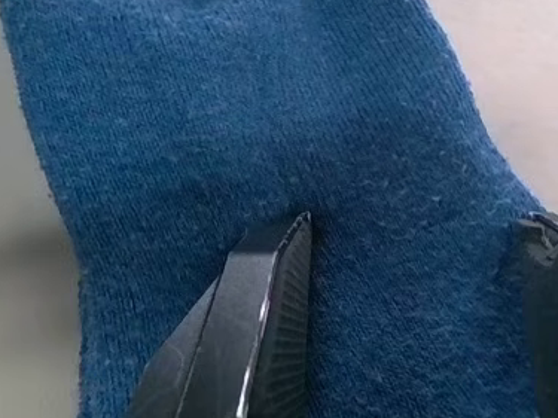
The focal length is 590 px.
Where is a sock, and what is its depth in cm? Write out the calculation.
Location: (234, 63)
Edges: (55, 198), (498, 152)
Size in the image = √((498 − 55)² + (198 − 152)²) = 445 px
True size ≈ 7.1 cm
Depth = focal length × true size / size in the image = 590 × 7.1 / 445 = 9.4 cm
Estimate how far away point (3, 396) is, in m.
0.081
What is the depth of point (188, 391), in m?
0.061
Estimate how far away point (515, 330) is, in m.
0.093
